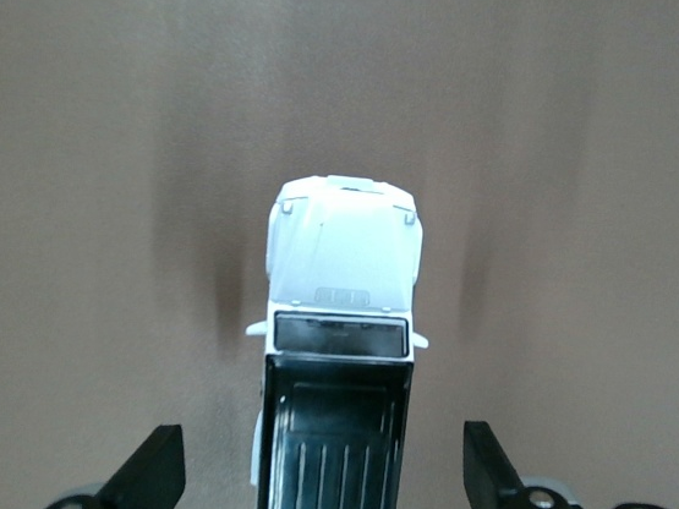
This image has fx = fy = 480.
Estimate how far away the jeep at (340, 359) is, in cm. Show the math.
Physical size ~ 4.0 cm
Opposite edges: (264, 359), (414, 359)
Apparent size = 414 - 264 = 150 px
Distance from the camera = focal length * physical size / apparent size = 480 * 4.0 / 150 = 12.8 cm
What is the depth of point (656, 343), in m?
0.200
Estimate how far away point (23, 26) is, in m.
0.159
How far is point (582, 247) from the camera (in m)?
0.190
